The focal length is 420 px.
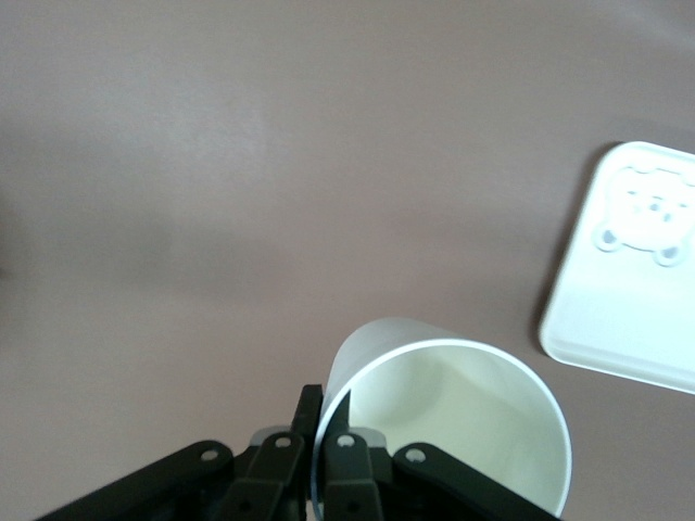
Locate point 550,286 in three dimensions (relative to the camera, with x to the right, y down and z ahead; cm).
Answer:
(19.9, 2.1, 41.8)

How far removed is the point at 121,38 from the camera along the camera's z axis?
14.97 inches

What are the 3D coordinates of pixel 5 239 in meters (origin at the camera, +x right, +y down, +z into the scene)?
(-0.349, -0.026, 0.422)

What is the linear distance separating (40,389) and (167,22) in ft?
1.321

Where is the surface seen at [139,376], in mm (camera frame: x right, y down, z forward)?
(-227, 119, 449)

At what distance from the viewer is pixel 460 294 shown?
42.2 cm

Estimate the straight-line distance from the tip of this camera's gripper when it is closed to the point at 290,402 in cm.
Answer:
30.4

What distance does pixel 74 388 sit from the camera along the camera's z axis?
1.490ft

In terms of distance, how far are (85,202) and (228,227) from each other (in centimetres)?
14.4

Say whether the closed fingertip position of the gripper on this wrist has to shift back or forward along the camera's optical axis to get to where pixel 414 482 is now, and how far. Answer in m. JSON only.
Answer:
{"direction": "back", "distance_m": 0.061}

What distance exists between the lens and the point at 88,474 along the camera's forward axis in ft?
1.561

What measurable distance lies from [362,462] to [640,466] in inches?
19.62

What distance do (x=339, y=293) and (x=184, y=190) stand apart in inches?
7.17

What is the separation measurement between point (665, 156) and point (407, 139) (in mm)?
239

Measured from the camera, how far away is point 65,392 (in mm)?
455

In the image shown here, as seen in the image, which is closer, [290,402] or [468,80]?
[468,80]

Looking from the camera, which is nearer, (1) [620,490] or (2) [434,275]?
(2) [434,275]

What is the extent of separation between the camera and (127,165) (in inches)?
15.90

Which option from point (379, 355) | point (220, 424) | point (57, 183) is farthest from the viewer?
point (220, 424)

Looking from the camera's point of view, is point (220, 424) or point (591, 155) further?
point (220, 424)

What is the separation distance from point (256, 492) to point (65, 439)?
1.652 ft

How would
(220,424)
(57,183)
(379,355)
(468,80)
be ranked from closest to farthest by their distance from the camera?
1. (379,355)
2. (468,80)
3. (57,183)
4. (220,424)

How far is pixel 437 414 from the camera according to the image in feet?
0.642

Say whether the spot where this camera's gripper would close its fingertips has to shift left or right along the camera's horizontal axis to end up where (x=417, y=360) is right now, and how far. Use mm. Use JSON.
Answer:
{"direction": "right", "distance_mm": 42}

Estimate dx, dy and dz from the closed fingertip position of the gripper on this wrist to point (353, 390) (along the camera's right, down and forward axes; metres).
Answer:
(0.012, -0.003, 0.036)

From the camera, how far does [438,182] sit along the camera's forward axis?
1.313 ft

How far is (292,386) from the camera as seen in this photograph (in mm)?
447
